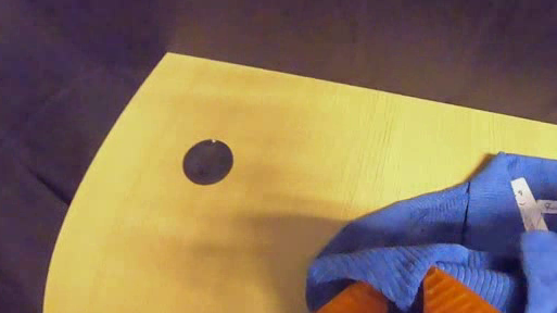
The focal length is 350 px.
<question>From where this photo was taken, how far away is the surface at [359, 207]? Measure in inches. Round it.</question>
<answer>14 in.</answer>
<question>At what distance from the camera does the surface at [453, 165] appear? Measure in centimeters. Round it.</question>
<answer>33 cm.</answer>
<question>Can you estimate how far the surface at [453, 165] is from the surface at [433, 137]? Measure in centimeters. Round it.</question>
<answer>4 cm.</answer>
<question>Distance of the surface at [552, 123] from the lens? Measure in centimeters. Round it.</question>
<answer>32 cm.</answer>
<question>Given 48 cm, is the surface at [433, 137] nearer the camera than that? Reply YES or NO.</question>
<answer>YES.</answer>
